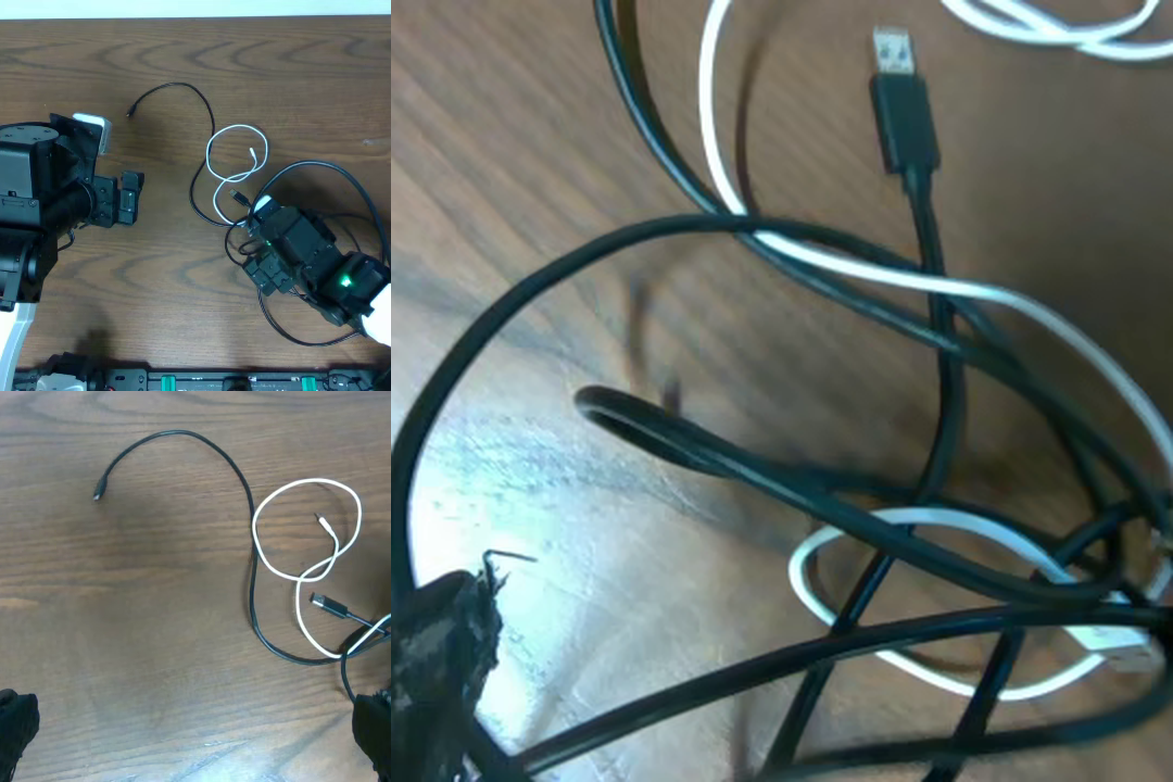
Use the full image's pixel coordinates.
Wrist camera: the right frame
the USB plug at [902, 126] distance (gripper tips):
148mm
